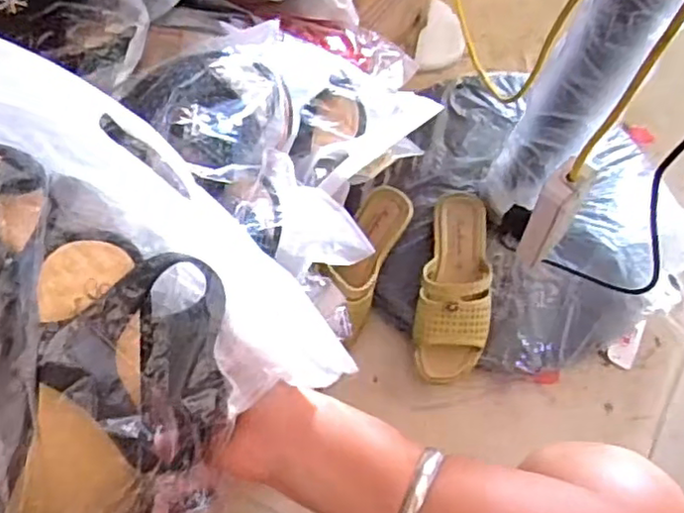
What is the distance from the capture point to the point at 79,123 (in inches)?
12.44

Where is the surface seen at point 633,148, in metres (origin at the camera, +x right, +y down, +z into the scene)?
(0.406, -0.151, 0.916)

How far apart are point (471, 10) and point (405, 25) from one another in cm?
17.3

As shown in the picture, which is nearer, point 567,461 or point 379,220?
point 567,461

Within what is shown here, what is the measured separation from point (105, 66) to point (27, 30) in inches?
2.25

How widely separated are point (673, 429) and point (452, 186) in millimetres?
424

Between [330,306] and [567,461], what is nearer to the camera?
[567,461]

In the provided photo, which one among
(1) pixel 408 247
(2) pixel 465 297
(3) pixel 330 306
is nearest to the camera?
(3) pixel 330 306

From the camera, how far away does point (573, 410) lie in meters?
0.83

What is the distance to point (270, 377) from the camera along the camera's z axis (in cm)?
33.4

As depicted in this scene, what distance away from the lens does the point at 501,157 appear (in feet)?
2.62

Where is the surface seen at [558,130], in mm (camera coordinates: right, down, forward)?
(222, -129, 672)

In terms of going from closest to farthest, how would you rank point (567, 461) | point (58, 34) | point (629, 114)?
1. point (567, 461)
2. point (58, 34)
3. point (629, 114)

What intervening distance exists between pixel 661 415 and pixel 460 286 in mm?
322

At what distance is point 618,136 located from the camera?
0.94m

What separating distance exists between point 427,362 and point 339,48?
0.38 m

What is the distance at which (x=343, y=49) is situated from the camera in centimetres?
63.6

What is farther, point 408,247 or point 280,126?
point 408,247

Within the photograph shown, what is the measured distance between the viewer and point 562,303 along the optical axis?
0.81 meters

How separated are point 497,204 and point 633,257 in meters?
0.17

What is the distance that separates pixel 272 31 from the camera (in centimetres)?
47.2

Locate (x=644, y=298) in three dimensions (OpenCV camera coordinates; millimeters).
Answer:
(355, 49, 768)

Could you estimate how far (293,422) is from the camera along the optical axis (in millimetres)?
330
